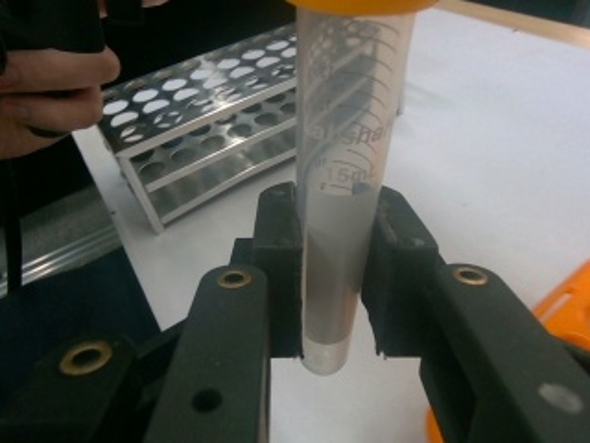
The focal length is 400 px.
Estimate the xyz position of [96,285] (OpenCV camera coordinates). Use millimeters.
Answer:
(-163, 52, 330)

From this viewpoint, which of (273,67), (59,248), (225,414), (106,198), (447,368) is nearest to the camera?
(225,414)

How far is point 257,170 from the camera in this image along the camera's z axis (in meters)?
0.316

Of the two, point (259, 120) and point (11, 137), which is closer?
point (11, 137)

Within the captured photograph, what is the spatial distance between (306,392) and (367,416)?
0.102 feet

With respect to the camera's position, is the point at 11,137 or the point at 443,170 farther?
the point at 443,170

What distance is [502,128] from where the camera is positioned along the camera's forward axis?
33.6 centimetres

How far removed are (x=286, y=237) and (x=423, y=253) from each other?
2.7 centimetres

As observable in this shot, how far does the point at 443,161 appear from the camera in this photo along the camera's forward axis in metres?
0.314

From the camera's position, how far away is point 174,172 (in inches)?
11.00

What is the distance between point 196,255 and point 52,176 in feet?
4.191

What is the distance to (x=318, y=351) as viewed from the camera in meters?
0.106

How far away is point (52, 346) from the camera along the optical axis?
0.938ft

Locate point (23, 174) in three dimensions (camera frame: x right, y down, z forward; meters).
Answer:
(-0.851, -0.147, 1.251)

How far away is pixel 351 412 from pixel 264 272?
0.458ft

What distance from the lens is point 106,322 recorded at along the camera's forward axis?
0.303 m

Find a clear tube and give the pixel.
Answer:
(347, 176)

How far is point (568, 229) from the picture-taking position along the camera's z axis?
25.0 centimetres
